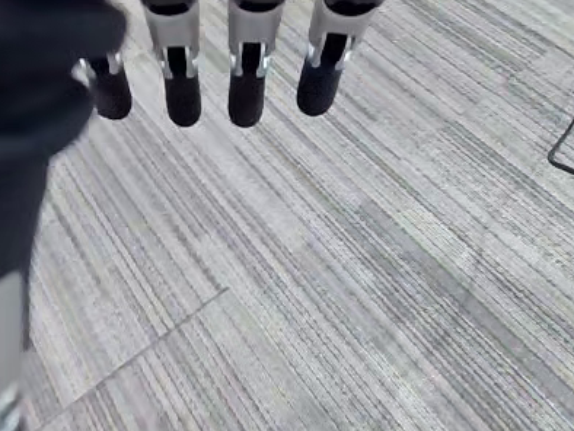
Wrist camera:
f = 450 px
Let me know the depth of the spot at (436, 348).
Around 51.7 cm.
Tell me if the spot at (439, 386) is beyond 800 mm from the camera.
no
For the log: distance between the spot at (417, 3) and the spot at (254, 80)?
Roughly 68.6 cm in a straight line.
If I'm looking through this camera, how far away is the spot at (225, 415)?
49.4 cm or so.
